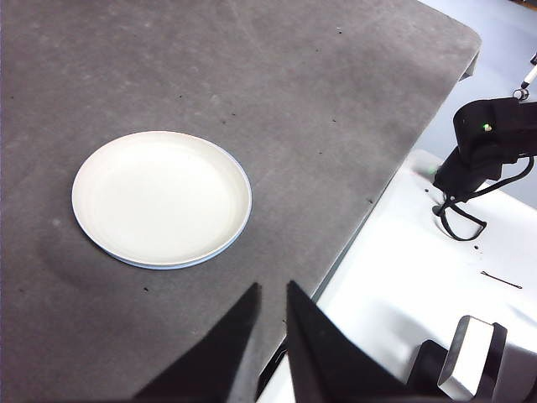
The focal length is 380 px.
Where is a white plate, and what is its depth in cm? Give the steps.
Location: (163, 197)
Endpoints: (72, 200), (251, 200)
Apparent span = 251 − 72 = 179 px
True span ≈ 20.9 cm
Distance = focal length × true span ÷ apparent span = 380 × 20.9 ÷ 179 = 44.4 cm
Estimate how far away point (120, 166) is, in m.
0.496
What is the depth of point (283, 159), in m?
0.561
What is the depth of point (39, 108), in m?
0.536
